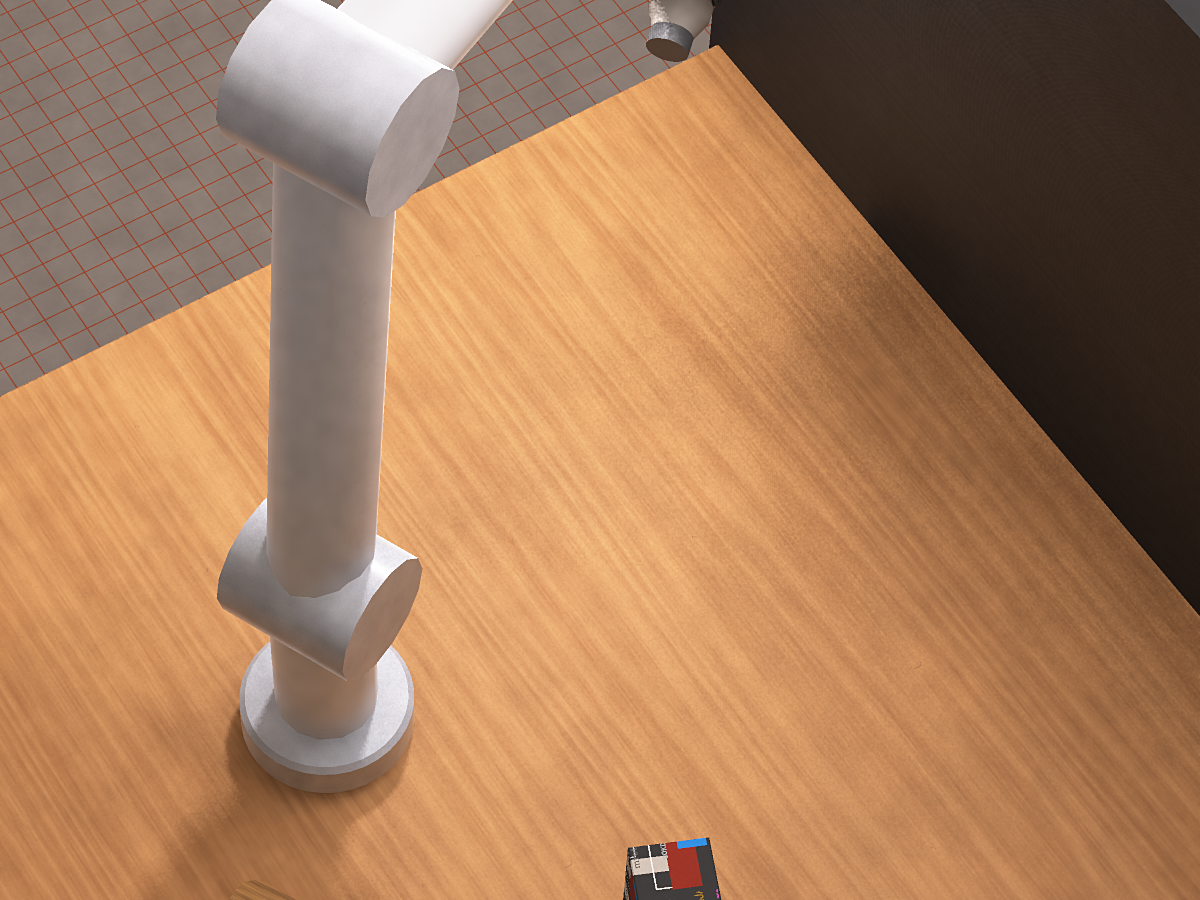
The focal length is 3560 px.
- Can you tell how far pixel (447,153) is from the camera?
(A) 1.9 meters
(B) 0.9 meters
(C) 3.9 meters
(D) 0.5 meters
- (C) 3.9 meters
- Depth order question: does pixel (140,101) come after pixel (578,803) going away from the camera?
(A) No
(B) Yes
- (B) Yes
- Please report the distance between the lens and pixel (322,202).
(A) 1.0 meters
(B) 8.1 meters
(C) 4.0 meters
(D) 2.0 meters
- (D) 2.0 meters
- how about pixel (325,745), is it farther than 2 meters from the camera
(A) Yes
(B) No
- (A) Yes
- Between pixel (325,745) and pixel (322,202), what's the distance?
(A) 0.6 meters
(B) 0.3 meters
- (A) 0.6 meters
